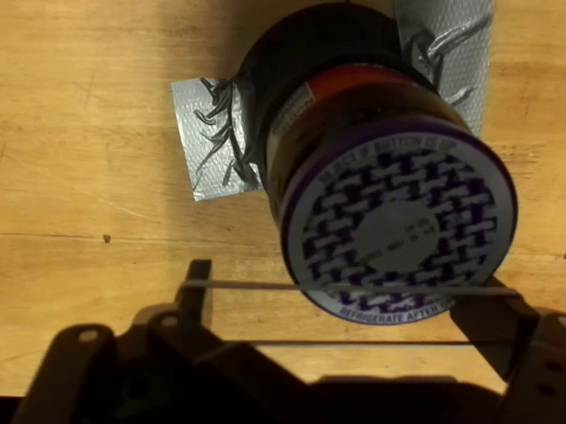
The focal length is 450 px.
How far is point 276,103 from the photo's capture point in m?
0.182

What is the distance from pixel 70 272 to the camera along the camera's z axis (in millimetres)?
290

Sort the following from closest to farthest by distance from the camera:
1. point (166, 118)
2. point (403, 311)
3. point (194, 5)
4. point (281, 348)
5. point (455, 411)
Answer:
point (455, 411) → point (403, 311) → point (194, 5) → point (166, 118) → point (281, 348)

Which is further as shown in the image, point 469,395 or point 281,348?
point 281,348

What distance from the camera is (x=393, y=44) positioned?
0.737 ft

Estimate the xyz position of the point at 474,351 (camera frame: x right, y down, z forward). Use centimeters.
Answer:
(13.8, 10.2, 34.1)

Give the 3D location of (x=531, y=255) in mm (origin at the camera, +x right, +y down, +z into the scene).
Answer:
(156, 28, 300)

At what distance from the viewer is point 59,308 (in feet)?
0.993

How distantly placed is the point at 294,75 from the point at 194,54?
75mm

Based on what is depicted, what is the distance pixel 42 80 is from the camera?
0.763ft

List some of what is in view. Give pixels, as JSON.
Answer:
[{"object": "rubber band", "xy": [247, 285]}]

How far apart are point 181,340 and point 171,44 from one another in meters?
0.172

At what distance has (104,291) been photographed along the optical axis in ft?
0.978

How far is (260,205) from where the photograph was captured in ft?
0.900

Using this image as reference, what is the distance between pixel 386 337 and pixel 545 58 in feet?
0.656

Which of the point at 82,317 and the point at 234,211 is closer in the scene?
the point at 234,211

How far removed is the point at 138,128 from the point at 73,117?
1.42 inches

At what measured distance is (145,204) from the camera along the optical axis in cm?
27.0
